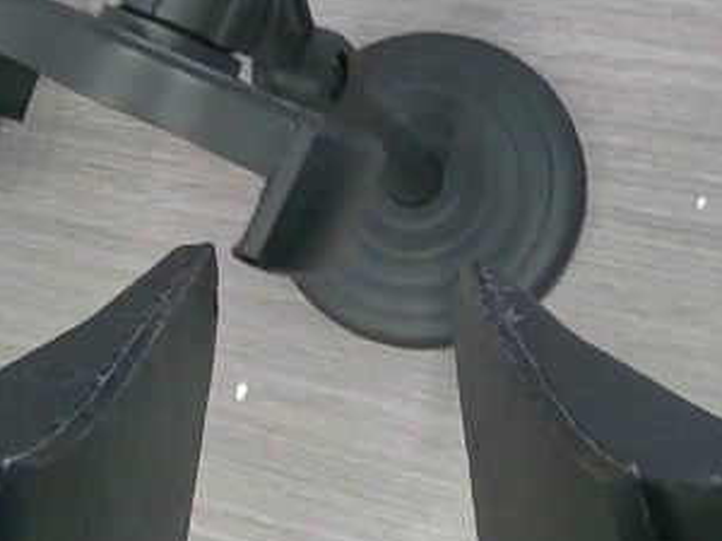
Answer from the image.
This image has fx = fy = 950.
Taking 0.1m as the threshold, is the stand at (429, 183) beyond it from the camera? Yes.
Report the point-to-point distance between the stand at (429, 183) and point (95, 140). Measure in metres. 0.142
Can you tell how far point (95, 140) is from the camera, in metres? 0.370
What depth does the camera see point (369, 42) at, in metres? 0.347
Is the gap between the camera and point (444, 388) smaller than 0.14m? No.
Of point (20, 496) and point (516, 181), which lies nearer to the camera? point (20, 496)
